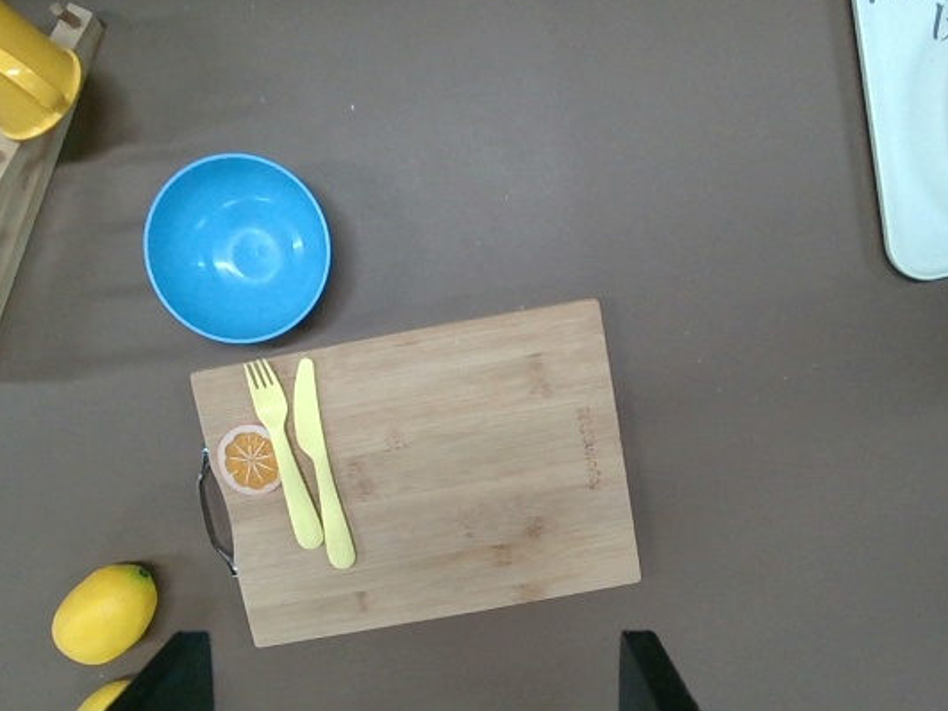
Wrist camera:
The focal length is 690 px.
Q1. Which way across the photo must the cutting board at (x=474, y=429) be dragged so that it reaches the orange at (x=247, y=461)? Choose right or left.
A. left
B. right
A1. A

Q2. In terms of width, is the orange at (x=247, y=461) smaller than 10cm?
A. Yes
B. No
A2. A

